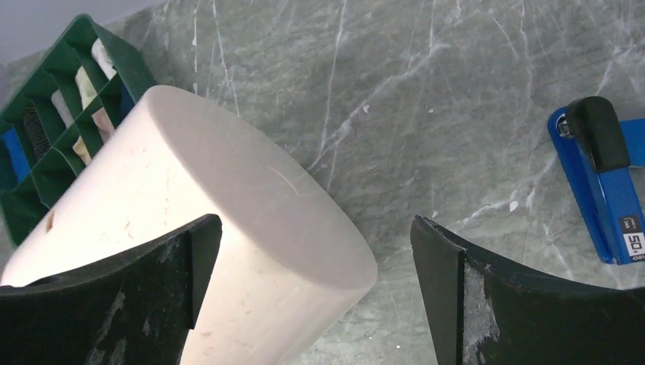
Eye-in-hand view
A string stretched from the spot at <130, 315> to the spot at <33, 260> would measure 19.2 cm.
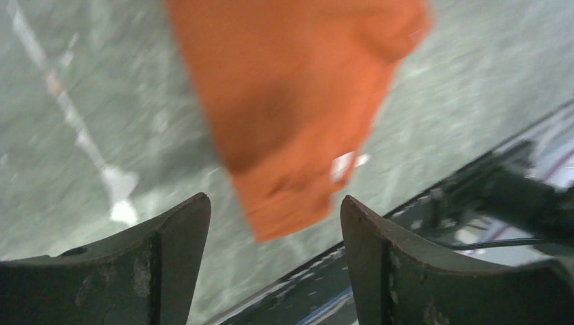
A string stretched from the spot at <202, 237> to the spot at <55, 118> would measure 8.7 cm.
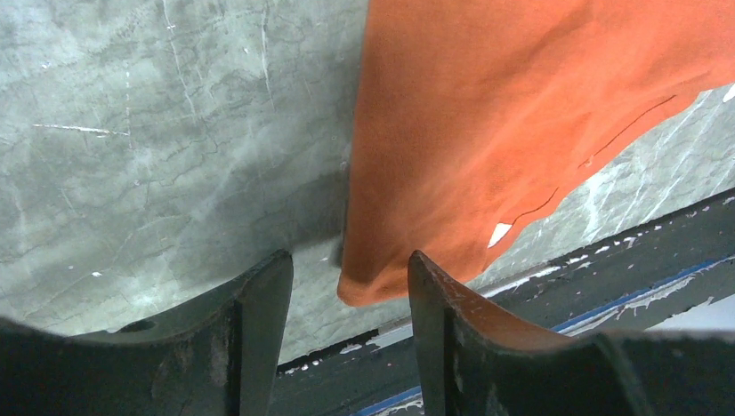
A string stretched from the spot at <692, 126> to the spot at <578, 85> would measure 10.4 cm.
